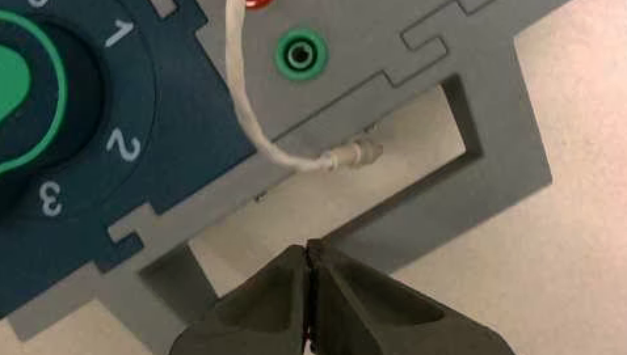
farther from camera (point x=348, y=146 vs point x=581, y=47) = point x=581, y=47
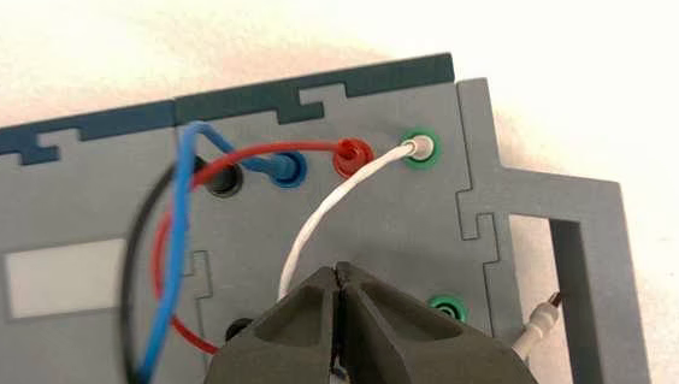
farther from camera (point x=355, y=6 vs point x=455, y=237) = point x=355, y=6
